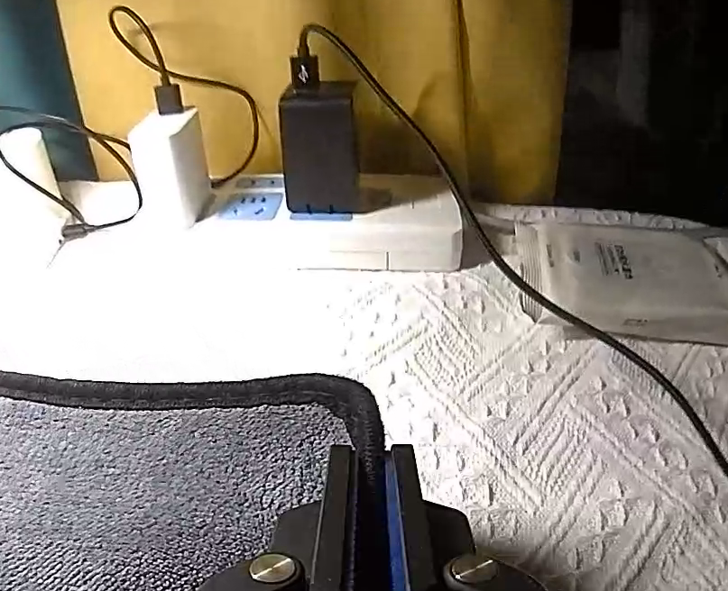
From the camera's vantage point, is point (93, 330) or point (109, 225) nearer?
point (93, 330)

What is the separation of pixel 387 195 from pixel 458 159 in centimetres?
5.3

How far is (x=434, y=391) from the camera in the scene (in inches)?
9.02

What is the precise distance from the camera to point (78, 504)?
0.443 feet

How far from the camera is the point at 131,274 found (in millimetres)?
297

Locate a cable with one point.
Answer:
(681, 400)

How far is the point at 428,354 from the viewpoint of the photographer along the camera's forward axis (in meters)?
0.248

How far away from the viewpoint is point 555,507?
0.180 m

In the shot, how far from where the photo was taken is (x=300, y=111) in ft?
0.872

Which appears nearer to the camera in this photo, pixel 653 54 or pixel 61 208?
pixel 653 54

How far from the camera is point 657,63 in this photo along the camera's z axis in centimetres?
28.4

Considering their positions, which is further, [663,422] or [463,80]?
[463,80]

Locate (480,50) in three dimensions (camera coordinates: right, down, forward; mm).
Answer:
(64, -136, 283)

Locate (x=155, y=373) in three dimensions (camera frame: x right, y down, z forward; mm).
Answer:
(-93, 34, 235)

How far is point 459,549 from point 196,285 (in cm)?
23.5

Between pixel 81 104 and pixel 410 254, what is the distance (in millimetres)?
261

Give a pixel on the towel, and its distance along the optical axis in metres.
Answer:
(15, 500), 0.134 metres

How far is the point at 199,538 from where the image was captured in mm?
132

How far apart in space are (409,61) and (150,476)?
0.825ft
